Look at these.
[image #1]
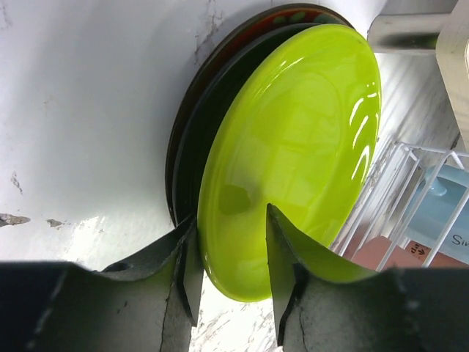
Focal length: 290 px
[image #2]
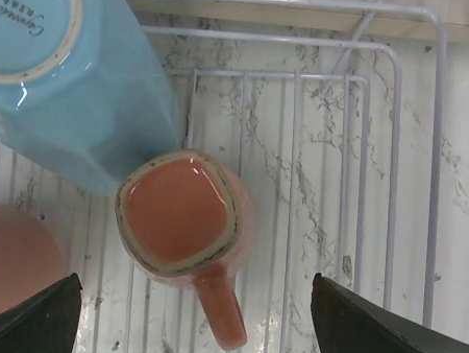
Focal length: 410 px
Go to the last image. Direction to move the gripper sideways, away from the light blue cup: right.
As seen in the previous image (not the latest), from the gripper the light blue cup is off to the right.
